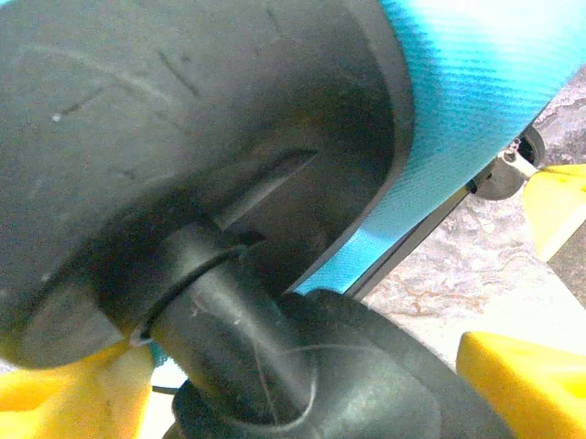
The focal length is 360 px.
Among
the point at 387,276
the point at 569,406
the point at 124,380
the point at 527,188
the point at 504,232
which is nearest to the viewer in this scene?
the point at 569,406

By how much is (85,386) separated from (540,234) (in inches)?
7.11

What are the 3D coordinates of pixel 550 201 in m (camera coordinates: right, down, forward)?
(0.112, -0.008, 0.157)

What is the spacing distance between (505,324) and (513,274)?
43 millimetres

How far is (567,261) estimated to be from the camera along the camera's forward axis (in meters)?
0.153

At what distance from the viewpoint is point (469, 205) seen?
0.312 meters

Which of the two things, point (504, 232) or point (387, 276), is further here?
point (504, 232)

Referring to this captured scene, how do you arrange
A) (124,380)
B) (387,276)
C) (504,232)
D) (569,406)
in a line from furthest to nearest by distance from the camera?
(504,232), (387,276), (124,380), (569,406)

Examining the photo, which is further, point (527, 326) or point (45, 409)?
point (527, 326)

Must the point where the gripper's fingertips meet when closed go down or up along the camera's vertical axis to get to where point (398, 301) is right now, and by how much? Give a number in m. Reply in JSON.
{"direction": "down", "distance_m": 0.027}

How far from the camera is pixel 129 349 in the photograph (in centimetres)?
8.3

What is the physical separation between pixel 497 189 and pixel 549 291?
0.315 feet

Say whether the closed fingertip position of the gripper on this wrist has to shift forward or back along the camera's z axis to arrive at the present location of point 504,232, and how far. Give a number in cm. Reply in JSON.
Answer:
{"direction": "forward", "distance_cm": 21.8}

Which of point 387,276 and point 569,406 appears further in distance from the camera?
point 387,276

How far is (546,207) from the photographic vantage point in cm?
16.0

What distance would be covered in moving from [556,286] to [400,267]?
144 millimetres

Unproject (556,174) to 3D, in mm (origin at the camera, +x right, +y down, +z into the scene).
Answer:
(120, -21, 165)

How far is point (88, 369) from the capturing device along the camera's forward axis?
72 millimetres

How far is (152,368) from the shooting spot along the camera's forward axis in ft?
0.309

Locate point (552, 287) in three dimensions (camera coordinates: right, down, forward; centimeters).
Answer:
(21.8, 5.8, 30.4)

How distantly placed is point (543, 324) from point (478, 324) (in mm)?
60

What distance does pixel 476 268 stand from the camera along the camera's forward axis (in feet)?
0.968

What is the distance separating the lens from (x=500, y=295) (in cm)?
29.2

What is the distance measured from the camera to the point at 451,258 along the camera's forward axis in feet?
0.963

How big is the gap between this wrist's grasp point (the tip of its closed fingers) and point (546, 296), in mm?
295

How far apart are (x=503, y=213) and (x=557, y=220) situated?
0.588ft

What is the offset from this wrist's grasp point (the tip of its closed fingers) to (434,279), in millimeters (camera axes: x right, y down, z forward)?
(108, 12, 192)
